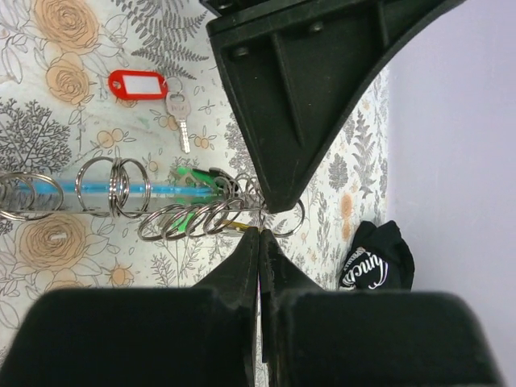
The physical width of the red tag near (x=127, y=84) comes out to 2.2 cm.
